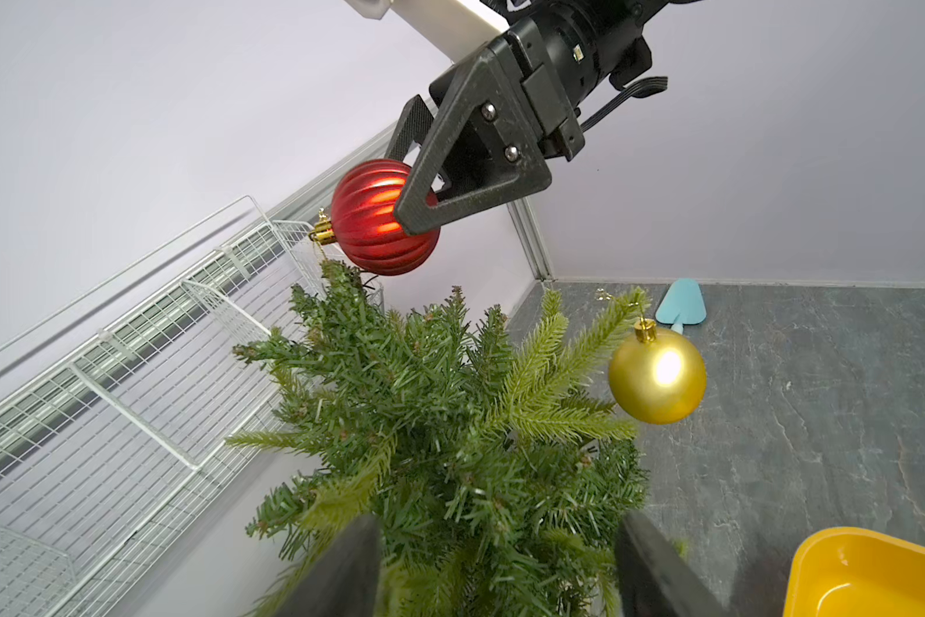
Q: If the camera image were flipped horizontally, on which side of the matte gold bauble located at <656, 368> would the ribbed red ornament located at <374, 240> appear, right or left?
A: right
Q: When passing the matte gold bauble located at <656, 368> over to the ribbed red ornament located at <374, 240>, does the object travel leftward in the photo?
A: yes
